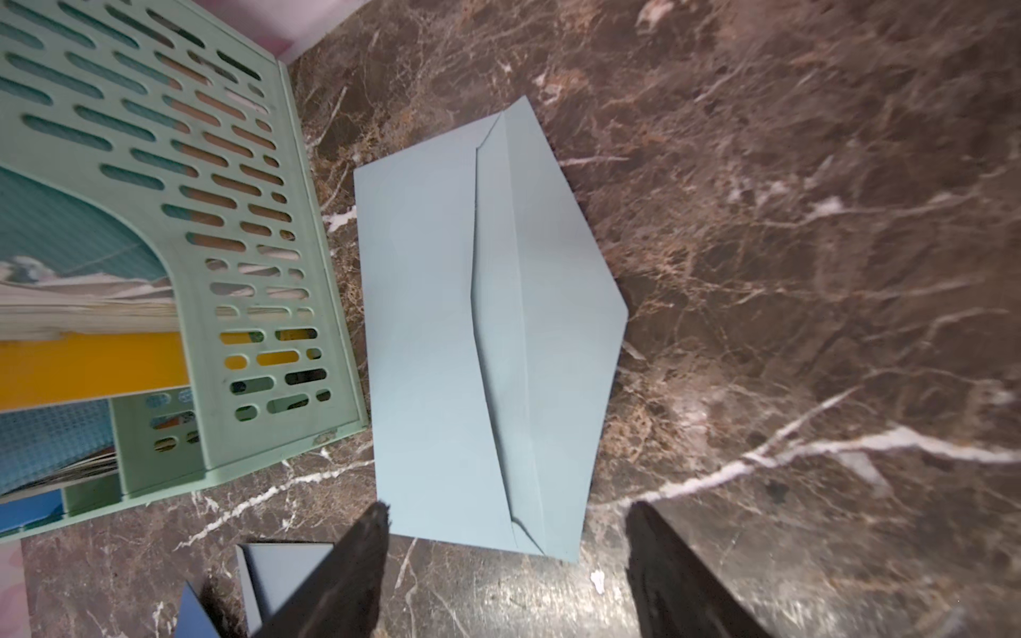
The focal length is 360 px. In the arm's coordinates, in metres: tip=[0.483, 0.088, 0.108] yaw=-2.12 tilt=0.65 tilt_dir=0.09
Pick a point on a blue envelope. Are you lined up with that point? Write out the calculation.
Blue envelope: at (498, 311)
Where the gripper would land if it went straight down: (581, 440)
Error right in the picture ~ -0.046 m
Error up in the picture ~ 0.060 m
Picture right, in the arm's axes = (cos(yaw), sin(yaw)) = (cos(-2.12), sin(-2.12)) = (-0.522, -0.853)
Picture up, in the arm's axes = (-sin(yaw), cos(yaw)) = (0.853, -0.522)
Move = error right * picture right + error up * picture up = -0.046 * (-0.522, -0.853) + 0.060 * (0.853, -0.522) = (0.075, 0.008) m
New position = tip + move = (0.483, 0.088) + (0.075, 0.008) = (0.558, 0.096) m
Length of the move = sqrt(0.075**2 + 0.008**2) = 0.075 m
Lined up (within 0.02 m)? 0.075 >= 0.02, so no
